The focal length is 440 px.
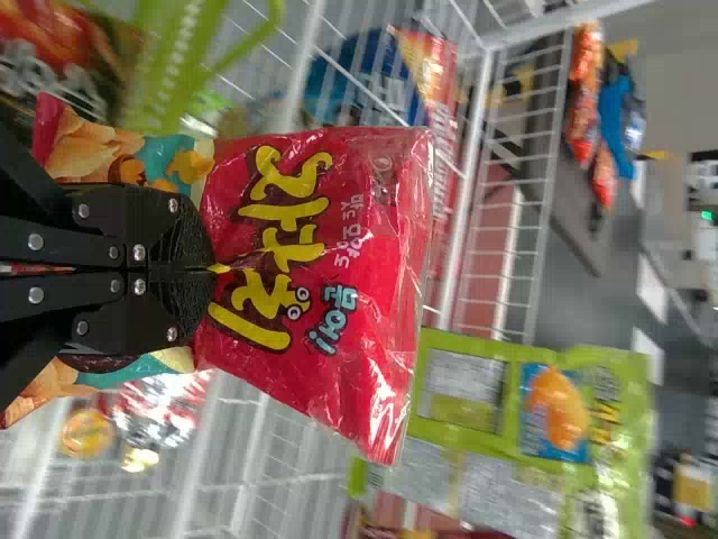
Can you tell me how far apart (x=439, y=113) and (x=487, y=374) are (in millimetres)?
296

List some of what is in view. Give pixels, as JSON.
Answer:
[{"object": "red bag", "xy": [338, 225]}]

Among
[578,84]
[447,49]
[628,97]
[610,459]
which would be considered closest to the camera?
[610,459]

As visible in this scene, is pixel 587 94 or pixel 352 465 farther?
pixel 587 94

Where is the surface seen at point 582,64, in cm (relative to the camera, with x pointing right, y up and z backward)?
(59.9, 55.5, -120.0)

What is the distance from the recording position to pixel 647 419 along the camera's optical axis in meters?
0.325

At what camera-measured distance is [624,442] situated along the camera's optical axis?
1.045ft

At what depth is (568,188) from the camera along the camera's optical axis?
1.284 m

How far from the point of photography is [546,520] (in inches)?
12.21

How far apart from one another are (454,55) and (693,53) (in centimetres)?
167.2

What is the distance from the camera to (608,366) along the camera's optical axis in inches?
13.42

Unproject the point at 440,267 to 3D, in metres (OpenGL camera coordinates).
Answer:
(0.086, -0.001, -0.500)

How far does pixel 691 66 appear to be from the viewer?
167.1 centimetres

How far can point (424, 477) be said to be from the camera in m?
0.342

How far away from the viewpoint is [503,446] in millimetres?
329

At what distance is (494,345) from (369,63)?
320mm

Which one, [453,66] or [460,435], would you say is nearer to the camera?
[460,435]

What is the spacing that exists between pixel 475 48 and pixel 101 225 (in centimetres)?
54.4
